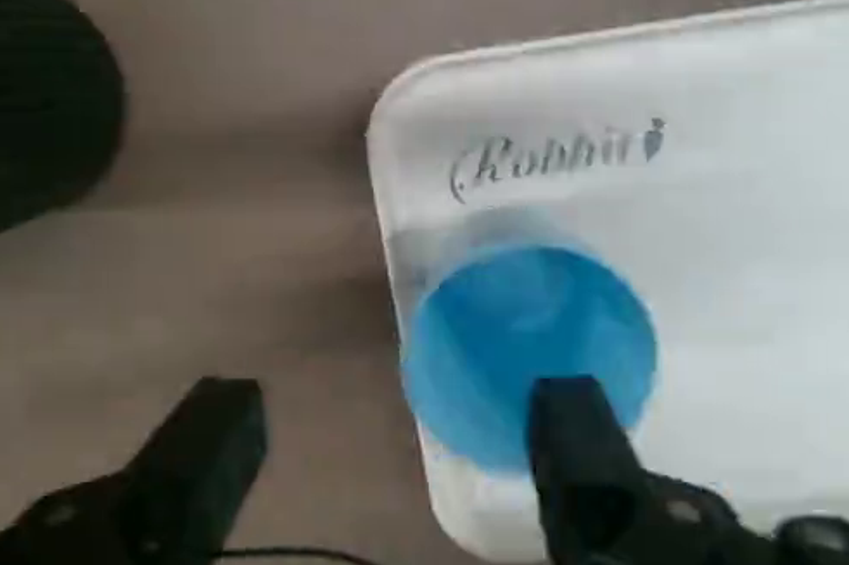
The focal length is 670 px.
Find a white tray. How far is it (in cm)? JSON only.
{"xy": [803, 234], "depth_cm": 27.0}
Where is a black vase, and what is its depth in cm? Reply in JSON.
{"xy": [2, 78], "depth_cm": 19.7}
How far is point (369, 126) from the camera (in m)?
0.259
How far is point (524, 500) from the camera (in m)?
0.296
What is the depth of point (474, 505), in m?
0.297
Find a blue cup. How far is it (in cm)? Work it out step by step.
Pixel: (471, 377)
Opposite edges: (409, 398), (640, 301)
Apparent size = √((640 − 409)² + (398 − 301)²) = 251 px
Real size ≈ 7.8 cm
Depth = focal length × real size ÷ apparent size = 670 × 7.8 ÷ 251 = 20.8 cm
